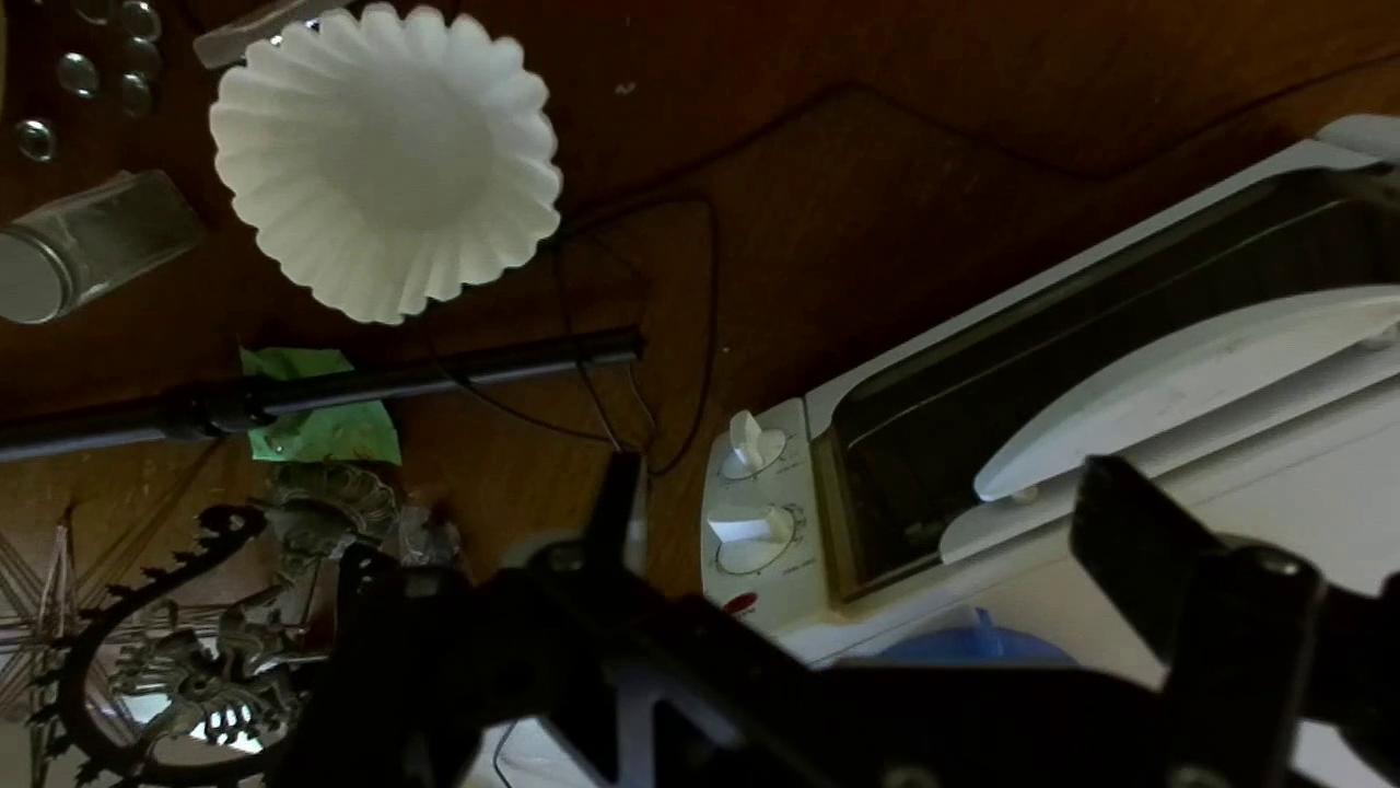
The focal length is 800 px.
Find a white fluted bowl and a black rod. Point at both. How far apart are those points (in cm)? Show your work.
White fluted bowl: at (381, 129), depth ≈ 41.5 cm
Black rod: at (197, 412), depth ≈ 45.9 cm
Difference across the image ≈ 19.1 cm
Depth difference = 45.9 − 41.5 = 4.4 cm
Total distance = √(difference across the image² + depth difference²) = √(19.1² + 4.4²) = 19.6 cm
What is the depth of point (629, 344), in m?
0.419
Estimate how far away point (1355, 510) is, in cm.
27.6
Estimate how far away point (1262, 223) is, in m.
0.372
